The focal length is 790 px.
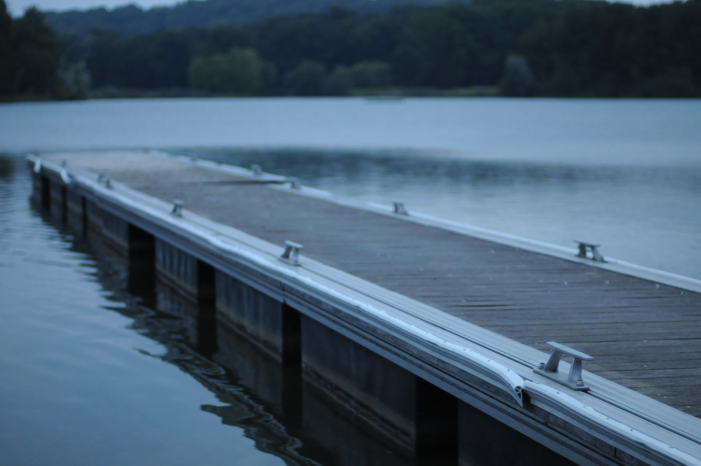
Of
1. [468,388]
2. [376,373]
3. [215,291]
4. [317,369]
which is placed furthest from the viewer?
[215,291]

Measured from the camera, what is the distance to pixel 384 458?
15.5 feet

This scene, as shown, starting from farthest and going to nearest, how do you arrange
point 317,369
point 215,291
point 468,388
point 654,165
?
point 654,165
point 215,291
point 317,369
point 468,388

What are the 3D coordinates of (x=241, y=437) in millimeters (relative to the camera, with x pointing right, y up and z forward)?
(-720, -1354, 5242)

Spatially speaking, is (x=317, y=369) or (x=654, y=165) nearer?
(x=317, y=369)

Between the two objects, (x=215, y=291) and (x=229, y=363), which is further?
(x=215, y=291)

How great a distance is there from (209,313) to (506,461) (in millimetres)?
4698

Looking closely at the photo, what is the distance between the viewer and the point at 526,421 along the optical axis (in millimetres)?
3494

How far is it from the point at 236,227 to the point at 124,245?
10.4ft

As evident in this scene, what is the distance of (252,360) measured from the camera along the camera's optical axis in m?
6.63

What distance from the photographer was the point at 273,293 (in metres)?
6.02

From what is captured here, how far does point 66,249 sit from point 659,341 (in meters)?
9.01

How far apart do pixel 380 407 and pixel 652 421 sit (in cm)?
201

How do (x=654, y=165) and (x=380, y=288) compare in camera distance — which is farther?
(x=654, y=165)

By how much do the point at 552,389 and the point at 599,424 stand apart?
34cm

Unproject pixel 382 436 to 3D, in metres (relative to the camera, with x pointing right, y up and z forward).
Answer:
(0.20, -1.26, 4.89)

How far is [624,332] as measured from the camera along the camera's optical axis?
14.7ft

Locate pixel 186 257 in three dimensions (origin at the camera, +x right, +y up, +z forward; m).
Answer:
(-1.76, -0.26, 8.45)

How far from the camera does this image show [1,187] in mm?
18641

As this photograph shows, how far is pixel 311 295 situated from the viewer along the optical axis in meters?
5.37

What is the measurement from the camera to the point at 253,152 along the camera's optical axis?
101 feet

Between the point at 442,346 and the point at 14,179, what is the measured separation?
61.9 feet

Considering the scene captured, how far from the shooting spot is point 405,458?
465 centimetres
